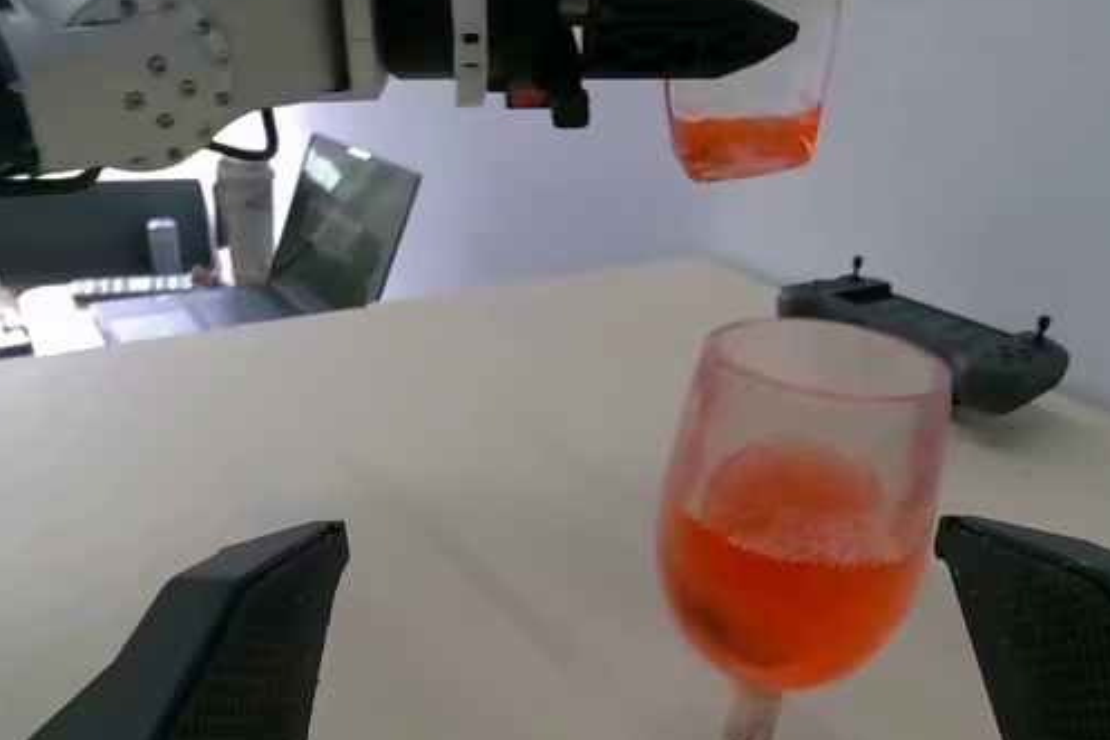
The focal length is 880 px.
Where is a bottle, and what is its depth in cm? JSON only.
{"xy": [749, 124], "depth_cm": 31.5}
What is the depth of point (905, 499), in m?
0.198
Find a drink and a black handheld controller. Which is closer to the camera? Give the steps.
Drink: at (793, 577), depth ≈ 19.8 cm
Black handheld controller: at (1001, 370), depth ≈ 55.1 cm
Compare the depths: 19.8 < 55.1
Answer: drink
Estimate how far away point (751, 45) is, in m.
0.284
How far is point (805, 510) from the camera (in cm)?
19.4
